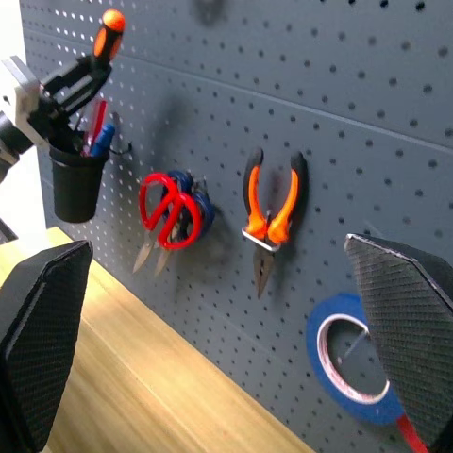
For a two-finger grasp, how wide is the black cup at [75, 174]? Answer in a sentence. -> A gripper closing on the black cup at [75, 174] needs an opening of about 6.1 cm.
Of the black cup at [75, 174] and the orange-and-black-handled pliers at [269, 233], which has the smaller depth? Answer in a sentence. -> Of the orange-and-black-handled pliers at [269, 233] and the black cup at [75, 174], the one nearer the lens is the orange-and-black-handled pliers.
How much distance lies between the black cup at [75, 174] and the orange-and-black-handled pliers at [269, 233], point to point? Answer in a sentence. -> Measured point to point, the black cup at [75, 174] and the orange-and-black-handled pliers at [269, 233] are 26.3 cm apart.
